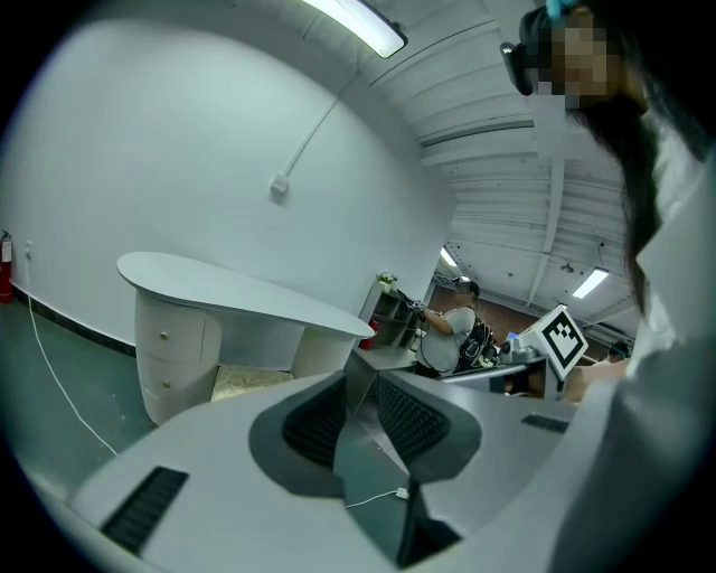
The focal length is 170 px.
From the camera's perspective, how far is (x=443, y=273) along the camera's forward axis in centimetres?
447.1

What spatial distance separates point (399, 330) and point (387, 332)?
180 millimetres

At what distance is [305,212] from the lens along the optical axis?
1029 millimetres

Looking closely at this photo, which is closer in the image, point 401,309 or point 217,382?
point 217,382

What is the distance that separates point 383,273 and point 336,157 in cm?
101.7

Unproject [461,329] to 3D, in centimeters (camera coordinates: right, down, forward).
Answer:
(88.1, 37.2, 128.6)

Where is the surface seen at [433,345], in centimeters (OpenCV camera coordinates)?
(68.6, 54.0, 141.6)

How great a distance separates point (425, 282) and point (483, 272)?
3102mm

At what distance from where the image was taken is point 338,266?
1.276m

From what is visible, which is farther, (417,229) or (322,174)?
(417,229)

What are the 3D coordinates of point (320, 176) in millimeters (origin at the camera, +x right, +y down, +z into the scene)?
(-255, -745, 1009)

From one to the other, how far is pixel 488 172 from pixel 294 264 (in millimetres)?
2127

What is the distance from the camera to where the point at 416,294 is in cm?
200.2

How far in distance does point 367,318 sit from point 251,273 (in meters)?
0.980

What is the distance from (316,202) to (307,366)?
3.310 ft

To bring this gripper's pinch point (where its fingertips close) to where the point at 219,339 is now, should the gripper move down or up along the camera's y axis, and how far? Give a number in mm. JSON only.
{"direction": "down", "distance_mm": 178}

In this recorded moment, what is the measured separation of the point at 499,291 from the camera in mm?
4207

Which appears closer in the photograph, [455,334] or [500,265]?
[455,334]

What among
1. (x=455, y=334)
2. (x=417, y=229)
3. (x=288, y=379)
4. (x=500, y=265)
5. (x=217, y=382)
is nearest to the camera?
(x=217, y=382)

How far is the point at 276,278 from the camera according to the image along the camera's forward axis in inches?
40.67

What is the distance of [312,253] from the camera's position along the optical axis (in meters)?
1.133

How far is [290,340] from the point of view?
117.6 cm

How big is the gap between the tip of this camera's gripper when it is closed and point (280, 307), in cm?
63.7

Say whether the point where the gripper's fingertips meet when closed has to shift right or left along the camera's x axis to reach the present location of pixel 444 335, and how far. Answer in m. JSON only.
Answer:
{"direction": "right", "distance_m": 0.759}

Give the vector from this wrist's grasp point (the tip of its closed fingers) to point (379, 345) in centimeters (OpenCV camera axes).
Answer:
(21.9, 56.9, 159.8)

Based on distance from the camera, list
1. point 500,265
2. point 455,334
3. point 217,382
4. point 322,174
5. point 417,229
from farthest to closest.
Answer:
point 500,265, point 417,229, point 455,334, point 322,174, point 217,382

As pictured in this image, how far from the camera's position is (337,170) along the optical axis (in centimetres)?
105.8
